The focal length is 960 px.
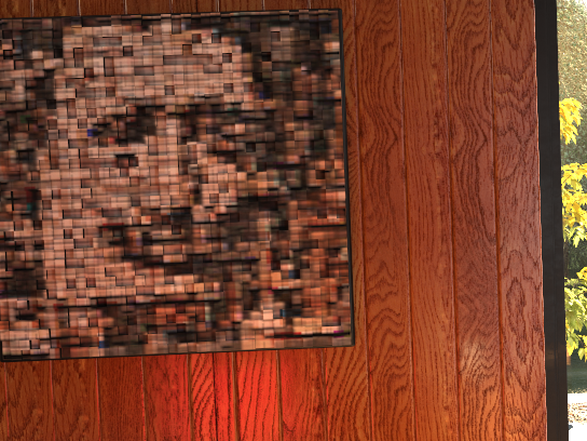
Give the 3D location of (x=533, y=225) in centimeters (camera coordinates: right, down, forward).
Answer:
(64, 1, 252)

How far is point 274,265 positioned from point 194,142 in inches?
14.7

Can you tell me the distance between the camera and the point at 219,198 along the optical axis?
2.47 metres

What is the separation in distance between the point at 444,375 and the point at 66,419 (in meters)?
1.01

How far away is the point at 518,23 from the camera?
2.51m

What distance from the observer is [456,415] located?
8.28 ft

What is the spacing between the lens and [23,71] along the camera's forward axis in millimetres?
2477

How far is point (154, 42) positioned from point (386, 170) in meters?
0.68

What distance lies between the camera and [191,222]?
8.14 ft

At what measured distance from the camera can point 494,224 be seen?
252cm

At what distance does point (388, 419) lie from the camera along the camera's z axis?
253 cm

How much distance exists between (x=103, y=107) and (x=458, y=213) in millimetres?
954

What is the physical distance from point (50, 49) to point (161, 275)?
63 cm

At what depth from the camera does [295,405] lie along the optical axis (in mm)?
2533

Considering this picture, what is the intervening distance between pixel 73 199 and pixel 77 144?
5.6 inches

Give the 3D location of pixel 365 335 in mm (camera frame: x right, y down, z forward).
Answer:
(191, 306, 2527)

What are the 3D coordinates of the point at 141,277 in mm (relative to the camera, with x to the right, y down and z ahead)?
(-386, 146, 2476)

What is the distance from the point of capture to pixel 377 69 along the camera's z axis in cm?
252
